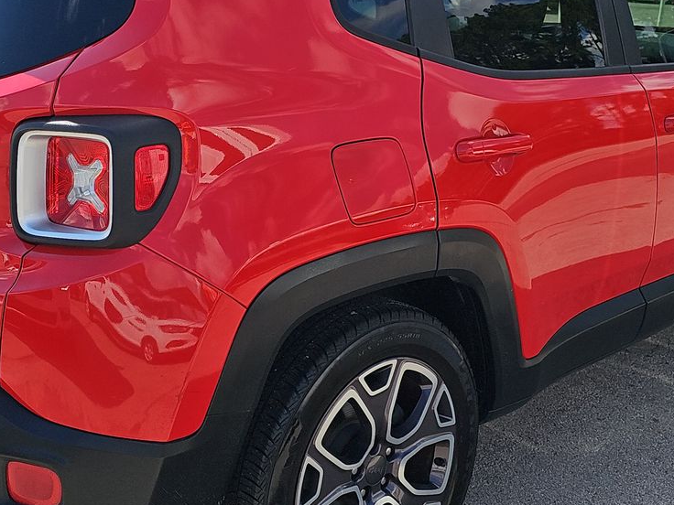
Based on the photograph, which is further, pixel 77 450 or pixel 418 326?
pixel 418 326

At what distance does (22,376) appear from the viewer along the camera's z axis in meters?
2.05

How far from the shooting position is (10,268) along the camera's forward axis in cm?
205

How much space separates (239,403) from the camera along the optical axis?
2.16m

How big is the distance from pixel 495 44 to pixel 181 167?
107 cm

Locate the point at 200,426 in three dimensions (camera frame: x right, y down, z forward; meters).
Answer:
(-0.28, 0.36, 2.12)

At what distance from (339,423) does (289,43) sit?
0.90m

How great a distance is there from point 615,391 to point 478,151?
173 centimetres

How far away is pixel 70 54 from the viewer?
1997 mm

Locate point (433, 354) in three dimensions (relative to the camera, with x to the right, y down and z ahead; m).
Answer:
(0.24, 0.25, 2.54)

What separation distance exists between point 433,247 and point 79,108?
0.92 m

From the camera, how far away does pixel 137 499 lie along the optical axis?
211 centimetres

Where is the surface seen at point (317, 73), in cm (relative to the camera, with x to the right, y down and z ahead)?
(-4, -39, 221)

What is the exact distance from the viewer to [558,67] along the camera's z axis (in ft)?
9.35

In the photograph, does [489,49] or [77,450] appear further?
[489,49]

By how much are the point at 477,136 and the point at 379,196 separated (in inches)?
14.9

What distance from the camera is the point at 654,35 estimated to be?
3260 mm

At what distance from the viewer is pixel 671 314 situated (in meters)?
3.49

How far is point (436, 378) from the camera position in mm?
2589

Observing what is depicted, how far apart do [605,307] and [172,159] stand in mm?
1673

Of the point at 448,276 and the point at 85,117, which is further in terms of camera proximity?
the point at 448,276
